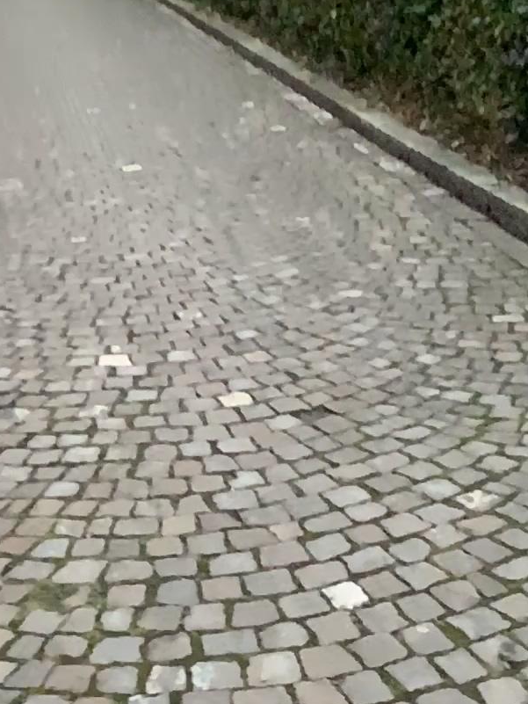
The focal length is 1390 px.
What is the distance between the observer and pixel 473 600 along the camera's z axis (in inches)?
113

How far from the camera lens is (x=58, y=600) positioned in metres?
2.98

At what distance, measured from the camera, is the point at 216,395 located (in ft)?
13.3

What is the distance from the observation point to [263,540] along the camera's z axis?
318cm

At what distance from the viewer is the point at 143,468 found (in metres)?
3.61

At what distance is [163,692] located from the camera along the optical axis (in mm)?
2618

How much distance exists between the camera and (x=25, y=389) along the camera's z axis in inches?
166

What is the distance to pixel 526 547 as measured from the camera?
10.1ft

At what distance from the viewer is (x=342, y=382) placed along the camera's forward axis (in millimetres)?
4103
